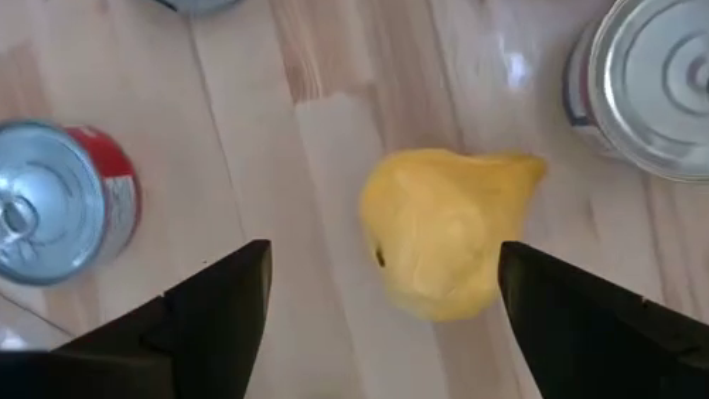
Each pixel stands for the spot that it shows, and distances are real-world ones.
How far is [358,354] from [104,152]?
6.74 inches

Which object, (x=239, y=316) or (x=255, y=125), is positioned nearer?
(x=239, y=316)

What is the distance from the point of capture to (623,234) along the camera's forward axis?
0.22m

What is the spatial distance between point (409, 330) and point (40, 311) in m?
0.22

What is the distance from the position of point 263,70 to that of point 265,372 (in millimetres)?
165

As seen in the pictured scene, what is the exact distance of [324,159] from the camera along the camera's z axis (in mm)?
238

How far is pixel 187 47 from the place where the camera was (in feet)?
0.79

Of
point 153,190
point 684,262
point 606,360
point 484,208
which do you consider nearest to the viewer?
point 606,360

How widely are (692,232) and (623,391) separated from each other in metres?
0.20

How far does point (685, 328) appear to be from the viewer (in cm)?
6.6

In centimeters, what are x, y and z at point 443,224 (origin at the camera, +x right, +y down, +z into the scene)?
(3.3, 0.9, 17.2)

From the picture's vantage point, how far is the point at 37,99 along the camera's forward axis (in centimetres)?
25.5

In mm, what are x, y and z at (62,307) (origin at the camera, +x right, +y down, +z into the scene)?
(-173, 64, 269)

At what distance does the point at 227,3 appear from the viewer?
22.9 centimetres

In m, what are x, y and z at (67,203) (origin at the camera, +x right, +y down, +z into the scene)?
(-0.144, 0.002, 0.226)

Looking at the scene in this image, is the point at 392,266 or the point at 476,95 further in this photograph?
the point at 476,95

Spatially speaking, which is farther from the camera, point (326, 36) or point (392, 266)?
point (326, 36)

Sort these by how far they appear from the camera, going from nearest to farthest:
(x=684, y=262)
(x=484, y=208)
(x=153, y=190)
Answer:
(x=484, y=208)
(x=684, y=262)
(x=153, y=190)

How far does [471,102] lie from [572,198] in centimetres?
6.7

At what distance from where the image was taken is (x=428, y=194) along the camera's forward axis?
0.580 feet

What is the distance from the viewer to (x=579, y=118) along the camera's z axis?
0.20 m

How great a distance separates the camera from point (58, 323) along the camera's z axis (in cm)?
27.1

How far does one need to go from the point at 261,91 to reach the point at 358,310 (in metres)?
0.13
